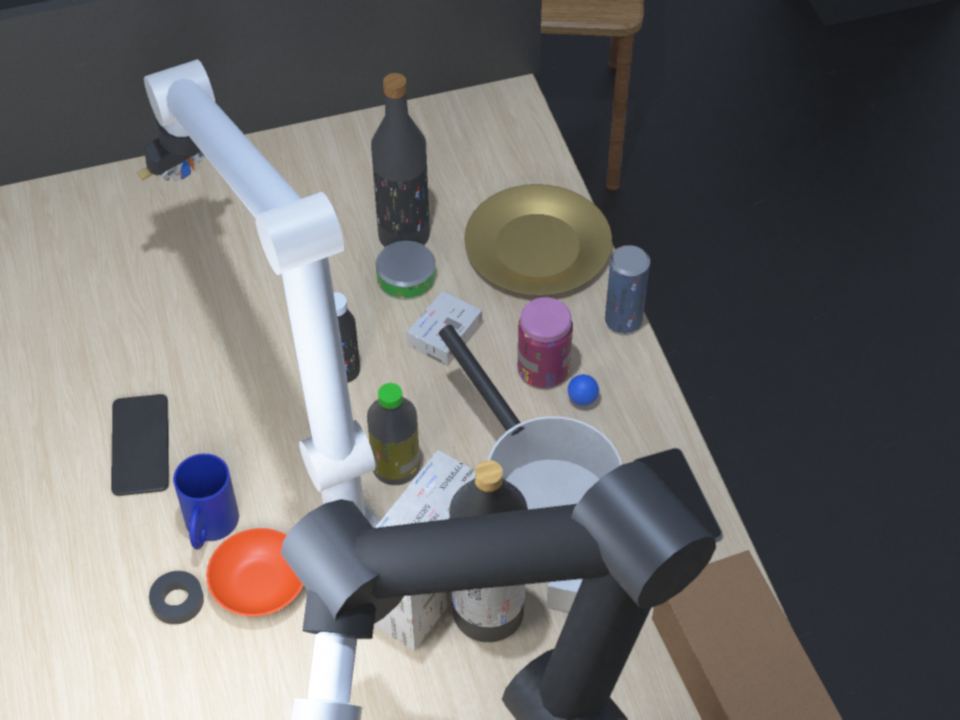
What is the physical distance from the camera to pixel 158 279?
2297 mm

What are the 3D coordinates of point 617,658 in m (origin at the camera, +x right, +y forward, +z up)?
(0.136, 1.586, -0.295)

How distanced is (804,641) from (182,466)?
1.283 m

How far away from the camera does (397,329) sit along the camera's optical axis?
2.241 metres

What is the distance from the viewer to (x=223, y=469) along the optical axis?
2.007 metres

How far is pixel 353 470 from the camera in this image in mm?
1858

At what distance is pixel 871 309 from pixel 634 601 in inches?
75.02

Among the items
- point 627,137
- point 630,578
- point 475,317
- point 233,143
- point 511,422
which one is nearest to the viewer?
point 630,578

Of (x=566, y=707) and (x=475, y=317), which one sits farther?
(x=475, y=317)

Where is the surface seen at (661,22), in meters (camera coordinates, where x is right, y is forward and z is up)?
(0.425, 3.766, 0.791)

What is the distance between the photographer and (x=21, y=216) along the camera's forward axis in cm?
237.1

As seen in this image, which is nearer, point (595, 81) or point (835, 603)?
point (835, 603)

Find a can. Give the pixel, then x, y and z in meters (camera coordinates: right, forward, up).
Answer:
(405, 269), at (-0.105, 2.261, 0.127)

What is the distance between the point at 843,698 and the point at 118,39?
5.233ft

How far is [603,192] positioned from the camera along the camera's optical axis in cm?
344.0

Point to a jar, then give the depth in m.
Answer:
[544, 342], 2.100 m

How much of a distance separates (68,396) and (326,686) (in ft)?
2.476

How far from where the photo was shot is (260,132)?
2474mm

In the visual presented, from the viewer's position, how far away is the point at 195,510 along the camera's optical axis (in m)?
1.964
